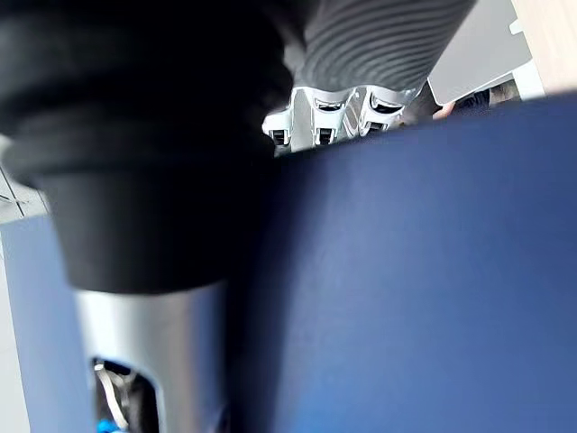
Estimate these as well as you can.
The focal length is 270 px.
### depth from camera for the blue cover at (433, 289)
Around 0.054 m.

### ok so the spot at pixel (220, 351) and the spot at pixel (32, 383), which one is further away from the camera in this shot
The spot at pixel (32, 383).

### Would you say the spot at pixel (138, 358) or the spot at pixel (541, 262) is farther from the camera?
The spot at pixel (138, 358).

